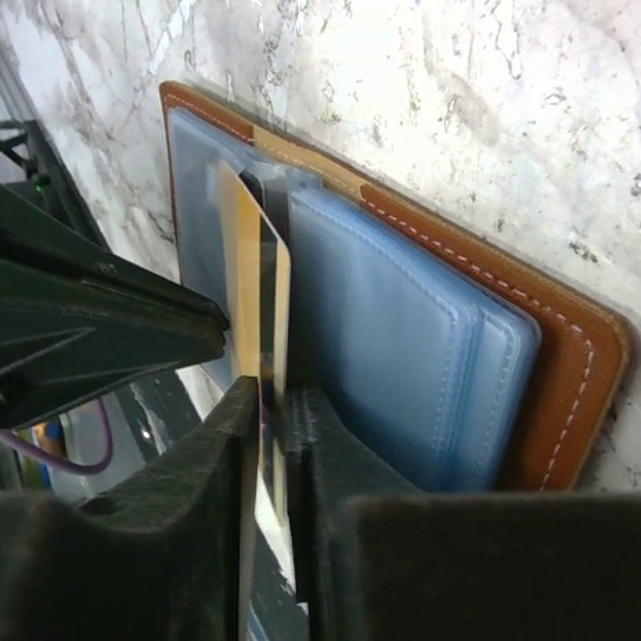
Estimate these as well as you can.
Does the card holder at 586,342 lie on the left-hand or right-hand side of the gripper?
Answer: Right.
